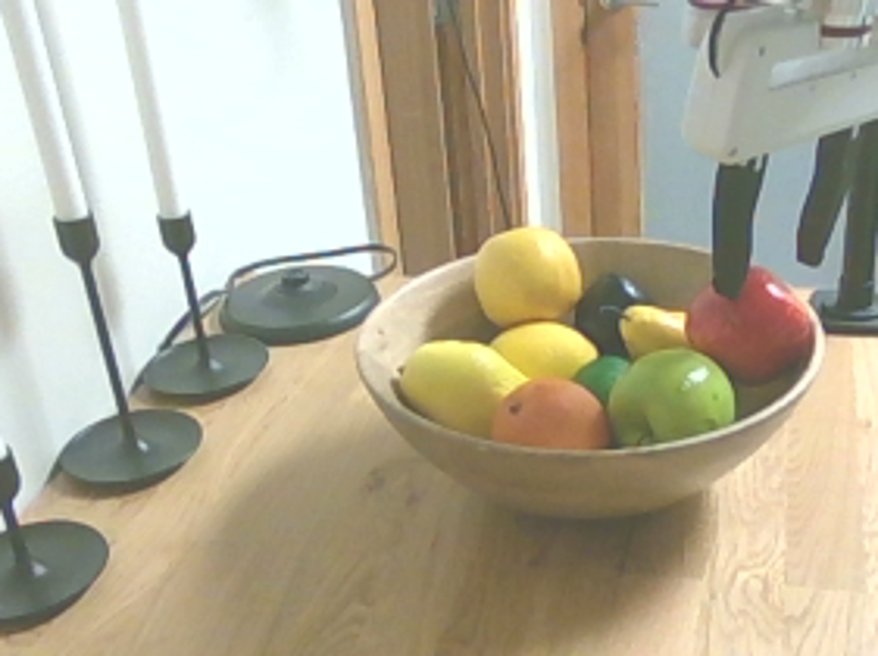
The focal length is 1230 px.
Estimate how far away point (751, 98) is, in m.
0.67
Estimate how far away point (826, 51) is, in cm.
71.4
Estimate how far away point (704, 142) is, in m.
0.69
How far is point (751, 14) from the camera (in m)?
0.67
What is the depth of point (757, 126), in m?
0.69
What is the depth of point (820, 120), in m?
0.73
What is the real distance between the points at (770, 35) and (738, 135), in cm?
5.5
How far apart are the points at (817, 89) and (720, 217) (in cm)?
9.2
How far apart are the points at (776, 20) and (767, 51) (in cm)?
2.1
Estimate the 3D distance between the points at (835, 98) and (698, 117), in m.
0.11
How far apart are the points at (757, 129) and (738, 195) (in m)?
0.05
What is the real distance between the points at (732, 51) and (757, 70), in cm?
1.8
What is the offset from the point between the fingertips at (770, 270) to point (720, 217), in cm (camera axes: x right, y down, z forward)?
-4.2, -2.7, -5.3
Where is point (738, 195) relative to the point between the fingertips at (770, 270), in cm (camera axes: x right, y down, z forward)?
-3.4, -3.7, -7.2
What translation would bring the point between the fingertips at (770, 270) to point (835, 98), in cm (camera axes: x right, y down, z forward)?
2.5, -9.6, -6.4
